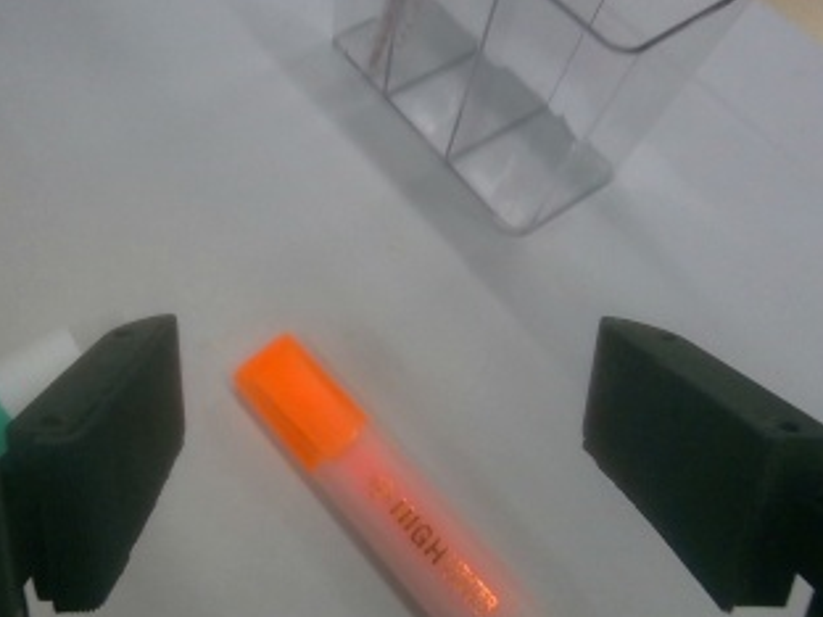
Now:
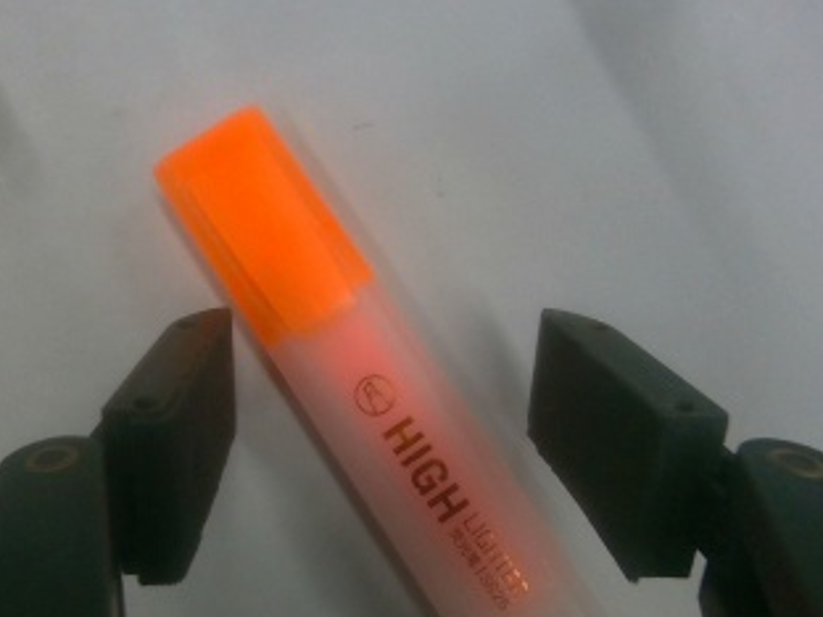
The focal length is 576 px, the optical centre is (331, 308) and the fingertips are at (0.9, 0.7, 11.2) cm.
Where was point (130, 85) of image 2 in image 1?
[209, 329]
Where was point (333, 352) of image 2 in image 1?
[352, 465]
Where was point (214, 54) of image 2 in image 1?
[257, 306]
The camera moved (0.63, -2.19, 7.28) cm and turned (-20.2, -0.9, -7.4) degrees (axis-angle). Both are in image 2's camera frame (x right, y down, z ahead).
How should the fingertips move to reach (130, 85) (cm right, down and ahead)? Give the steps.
In image 1: (209, 329)
Lens distortion: small
Without the rotation = (209, 329) rotated by (20.2, 0.9, 7.4) degrees = (224, 104)
Shift in x = 224 - 130 = 94 px
Pixels from centre = 224 - 331 = -107 px
Depth = (focal length * move right - pixels from centre * move ahead) / shift = (576 * 0.63 - (-107) * 7.28) / 94 = (362.88 - (-778.96)) / 94 = 1141.84 / 94 = 12.1 cm
Right of the camera = (x - centre x) * depth / focal length = (130 - 331) * 12.1 / 576 = -4.2 cm
Down from the camera = (y - centre y) * depth / focal length = (85 - 308) * 12.1 / 576 = -4.7 cm
From the fingertips = (right, down, depth) - fingertips = (-4.2, -4.7, 12.1) - (0.9, 0.7, 11.2) = (-5.1, -5.4, 0.9) cm
If I closed now, would that point be between the fingertips? no
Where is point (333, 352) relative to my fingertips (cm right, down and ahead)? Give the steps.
In image 1: (352, 465)
Lens distortion: small
Without the rotation = (352, 465) rotated by (20.2, 0.9, 7.4) degrees = (354, 261)
Shift in y = 261 - 352 = -91 px
Pixels from centre = 261 - 308 = -47 px
Depth = (focal length * move down - pixels from centre * move ahead) / shift = (576 * (-2.19) - (-47) * 7.28) / (-91) = (-1261.44 - (-342.16)) / (-91) = -919.28 / (-91) = 10.1 cm
Right of the camera = (x - centre x) * depth / focal length = (333 - 331) * 10.1 / 576 = 0.0 cm
Down from the camera = (y - centre y) * depth / focal length = (352 - 308) * 10.1 / 576 = 0.8 cm
From the fingertips = (right, down, depth) - fingertips = (0.0, 0.8, 10.1) - (0.9, 0.7, 11.2) = (-0.9, 0.1, -1.1) cm
If I closed now, would that point be between the fingertips? yes
